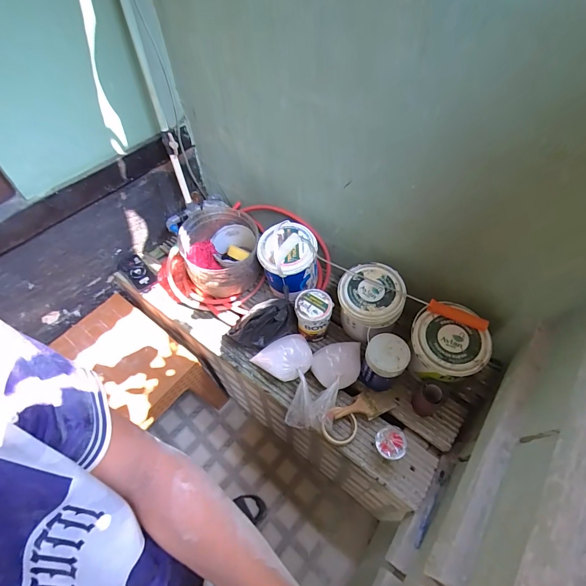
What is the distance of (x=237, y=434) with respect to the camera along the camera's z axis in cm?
141.1

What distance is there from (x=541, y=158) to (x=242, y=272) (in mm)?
764

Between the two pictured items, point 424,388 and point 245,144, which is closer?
point 424,388

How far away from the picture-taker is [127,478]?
0.315m

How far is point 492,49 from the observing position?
543mm

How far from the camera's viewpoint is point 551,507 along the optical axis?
0.379 m

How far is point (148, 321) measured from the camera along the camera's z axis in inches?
46.99

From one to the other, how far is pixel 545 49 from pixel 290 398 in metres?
0.906

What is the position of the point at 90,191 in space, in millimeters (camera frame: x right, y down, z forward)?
(-574, -287, 941)

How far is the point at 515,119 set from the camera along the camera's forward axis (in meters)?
0.614

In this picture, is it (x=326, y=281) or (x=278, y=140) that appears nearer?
(x=278, y=140)

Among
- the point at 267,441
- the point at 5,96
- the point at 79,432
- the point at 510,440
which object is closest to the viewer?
the point at 79,432

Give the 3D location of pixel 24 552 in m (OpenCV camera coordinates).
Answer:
(-0.184, 0.179, 0.228)

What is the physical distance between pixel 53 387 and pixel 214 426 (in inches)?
50.63

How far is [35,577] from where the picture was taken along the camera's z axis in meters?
0.227

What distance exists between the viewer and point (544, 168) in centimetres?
61.5

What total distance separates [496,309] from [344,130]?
66.6cm

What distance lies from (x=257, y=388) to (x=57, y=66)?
1.014 meters

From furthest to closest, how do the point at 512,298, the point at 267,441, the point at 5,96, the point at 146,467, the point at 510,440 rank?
1. the point at 267,441
2. the point at 5,96
3. the point at 512,298
4. the point at 510,440
5. the point at 146,467

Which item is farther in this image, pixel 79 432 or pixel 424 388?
pixel 424 388

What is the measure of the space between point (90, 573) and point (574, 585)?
0.431 meters

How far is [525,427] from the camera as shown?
24.54 inches

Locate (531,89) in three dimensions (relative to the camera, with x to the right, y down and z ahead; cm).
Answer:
(40.4, -34.4, 56.1)
